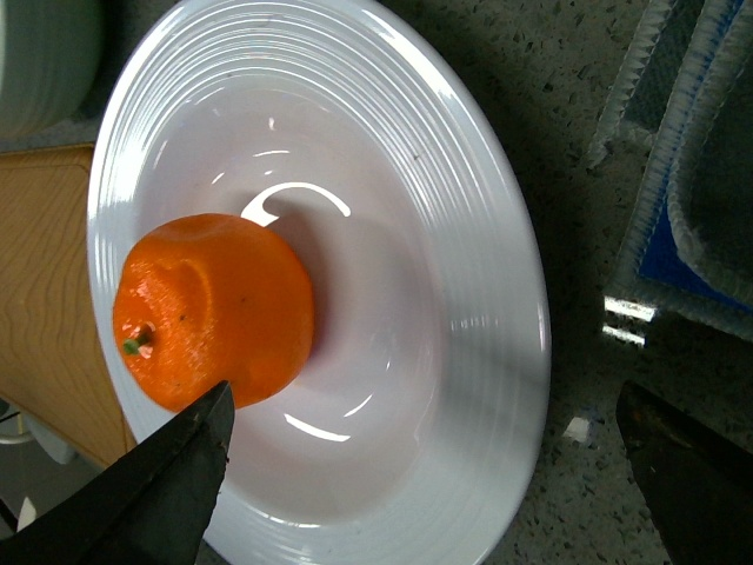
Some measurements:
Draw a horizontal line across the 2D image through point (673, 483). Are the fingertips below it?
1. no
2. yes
1
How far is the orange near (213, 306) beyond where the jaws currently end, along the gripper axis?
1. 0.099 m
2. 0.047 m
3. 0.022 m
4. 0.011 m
2
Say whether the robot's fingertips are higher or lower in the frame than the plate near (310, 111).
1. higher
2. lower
2
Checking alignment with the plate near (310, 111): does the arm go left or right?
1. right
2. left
2
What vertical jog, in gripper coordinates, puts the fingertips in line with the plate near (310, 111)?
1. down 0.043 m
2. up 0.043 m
2
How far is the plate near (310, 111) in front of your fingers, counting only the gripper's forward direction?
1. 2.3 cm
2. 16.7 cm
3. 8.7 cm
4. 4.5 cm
3
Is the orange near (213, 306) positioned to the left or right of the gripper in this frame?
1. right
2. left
2
